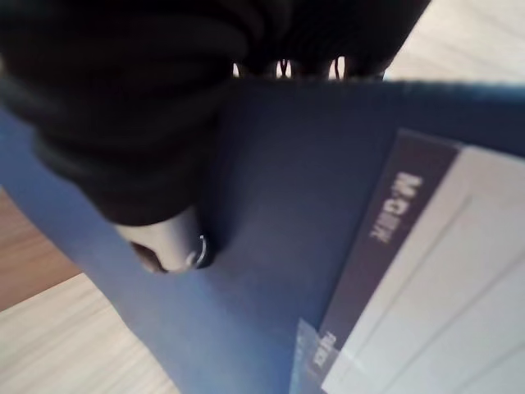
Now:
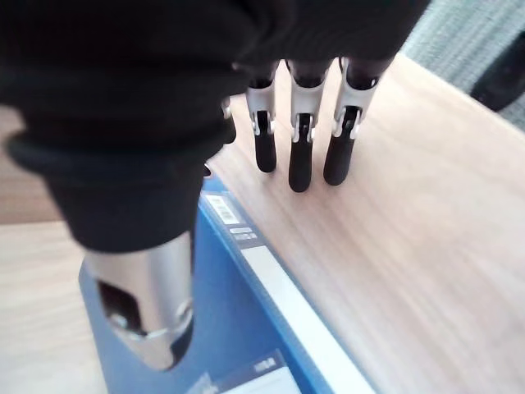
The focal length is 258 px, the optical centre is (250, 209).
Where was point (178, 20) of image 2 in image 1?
on the gripper
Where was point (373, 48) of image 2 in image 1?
on the gripper
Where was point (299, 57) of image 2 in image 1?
on the gripper
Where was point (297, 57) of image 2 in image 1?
on the gripper
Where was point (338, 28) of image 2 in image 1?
on the gripper
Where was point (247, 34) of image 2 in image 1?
on the gripper
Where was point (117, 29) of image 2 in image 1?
on the gripper
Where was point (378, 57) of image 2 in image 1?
on the gripper
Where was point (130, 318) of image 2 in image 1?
on the gripper
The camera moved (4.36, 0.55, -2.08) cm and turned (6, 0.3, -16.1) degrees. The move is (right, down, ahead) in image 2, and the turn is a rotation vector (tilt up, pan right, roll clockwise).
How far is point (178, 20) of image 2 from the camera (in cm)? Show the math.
In image 1: it moves with the camera, so can't triangulate
Depth ≈ 4.0 cm
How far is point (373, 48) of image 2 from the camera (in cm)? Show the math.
In image 1: it moves with the camera, so can't triangulate
Depth ≈ 6.8 cm
